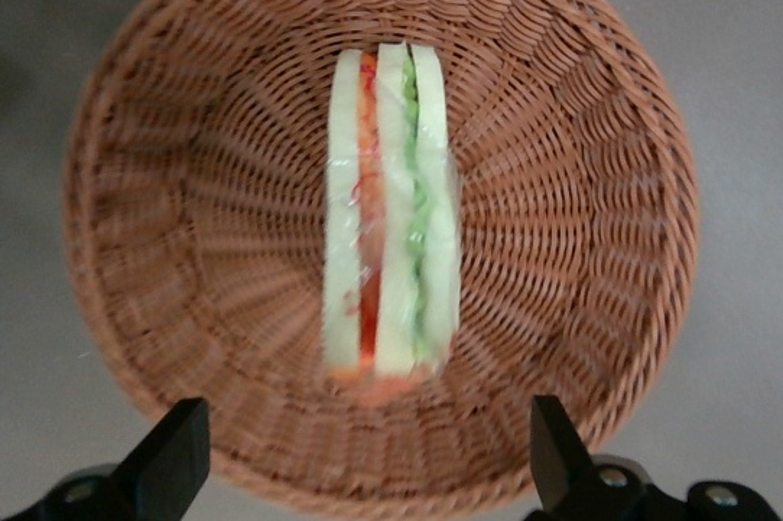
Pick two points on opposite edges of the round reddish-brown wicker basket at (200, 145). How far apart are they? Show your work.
True size: about 28.5 cm
Edges: (65, 213), (697, 213)
Apparent size = 697 - 65 = 632 px
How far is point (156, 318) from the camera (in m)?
0.27
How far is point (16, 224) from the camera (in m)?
0.32
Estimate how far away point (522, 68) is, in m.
0.28
